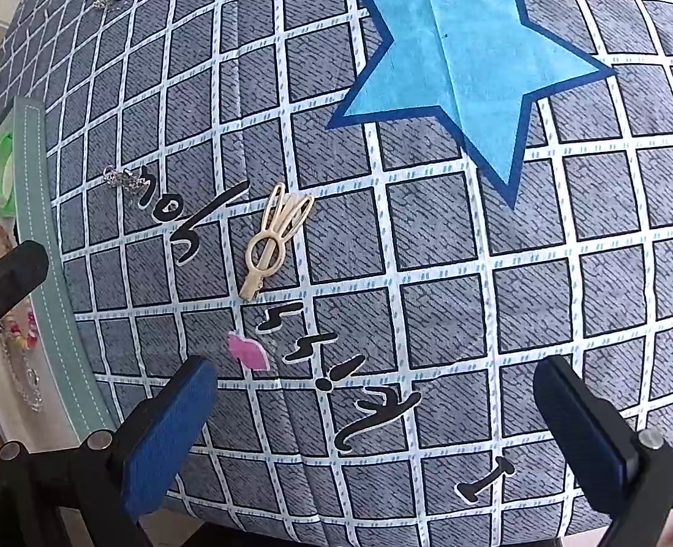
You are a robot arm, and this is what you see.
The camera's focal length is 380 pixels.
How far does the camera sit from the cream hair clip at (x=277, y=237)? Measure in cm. around 17.3 cm
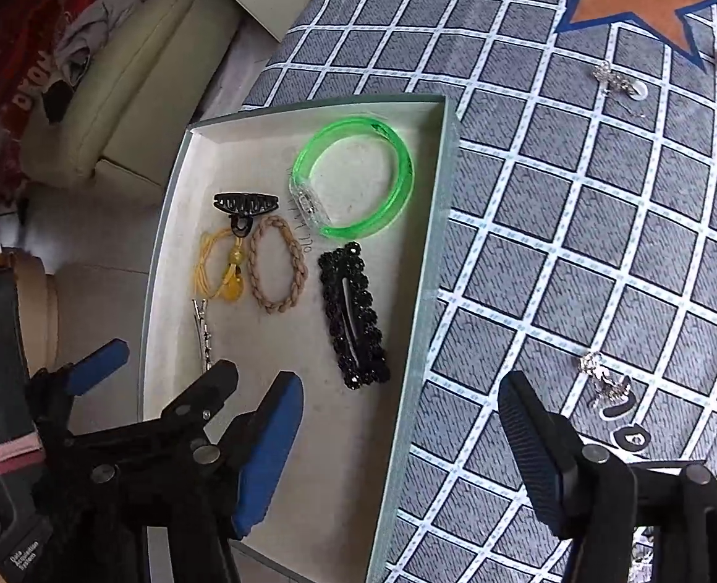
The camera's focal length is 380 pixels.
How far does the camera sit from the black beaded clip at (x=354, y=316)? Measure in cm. around 21.5 cm
